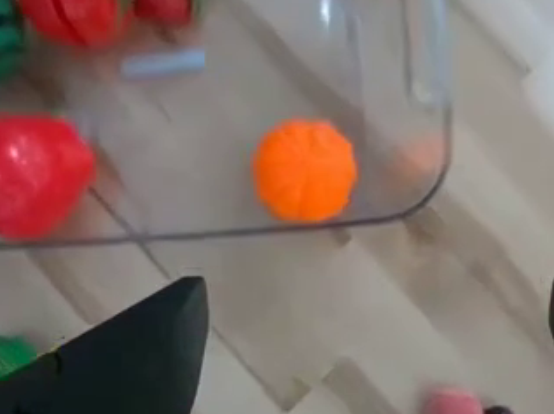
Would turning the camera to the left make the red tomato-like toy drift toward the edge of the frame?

no

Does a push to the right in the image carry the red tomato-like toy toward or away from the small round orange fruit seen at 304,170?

toward

